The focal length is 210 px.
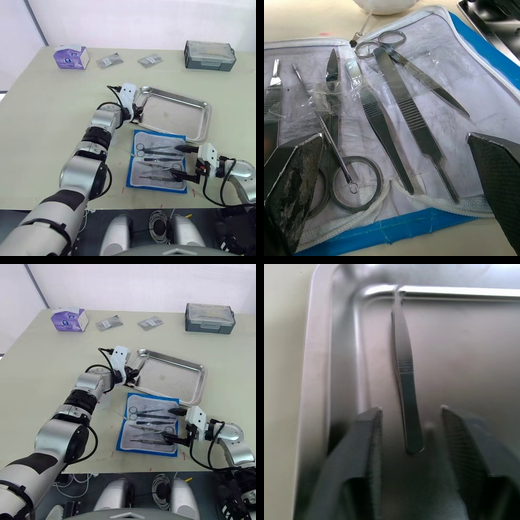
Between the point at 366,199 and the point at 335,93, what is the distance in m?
0.069

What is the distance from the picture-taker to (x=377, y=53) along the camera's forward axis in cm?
15.7

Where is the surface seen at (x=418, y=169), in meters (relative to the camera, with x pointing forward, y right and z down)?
(0.100, 0.012, 0.019)

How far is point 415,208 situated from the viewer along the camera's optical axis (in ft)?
0.291

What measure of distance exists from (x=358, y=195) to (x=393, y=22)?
0.530 feet

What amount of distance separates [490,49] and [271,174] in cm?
16.3

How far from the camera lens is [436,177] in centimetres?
9.7

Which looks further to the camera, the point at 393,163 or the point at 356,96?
the point at 356,96

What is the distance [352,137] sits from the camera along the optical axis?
110 mm

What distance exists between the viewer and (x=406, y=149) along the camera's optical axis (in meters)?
0.106

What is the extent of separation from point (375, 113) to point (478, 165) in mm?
59

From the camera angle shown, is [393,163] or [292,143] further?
[393,163]

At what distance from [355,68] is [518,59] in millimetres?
117

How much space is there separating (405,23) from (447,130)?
122 millimetres

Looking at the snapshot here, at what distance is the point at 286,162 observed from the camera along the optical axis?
0.063 m

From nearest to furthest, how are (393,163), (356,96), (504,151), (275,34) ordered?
(504,151), (393,163), (356,96), (275,34)

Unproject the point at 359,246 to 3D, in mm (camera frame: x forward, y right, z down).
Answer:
(79, -12, 45)

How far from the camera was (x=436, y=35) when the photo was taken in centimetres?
17.1

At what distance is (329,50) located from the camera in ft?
0.532

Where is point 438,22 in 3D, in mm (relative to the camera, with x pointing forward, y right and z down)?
(189, 41, -95)

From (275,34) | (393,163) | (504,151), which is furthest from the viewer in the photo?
(275,34)

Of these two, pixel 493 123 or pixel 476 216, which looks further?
pixel 493 123

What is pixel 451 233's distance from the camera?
3.30 inches
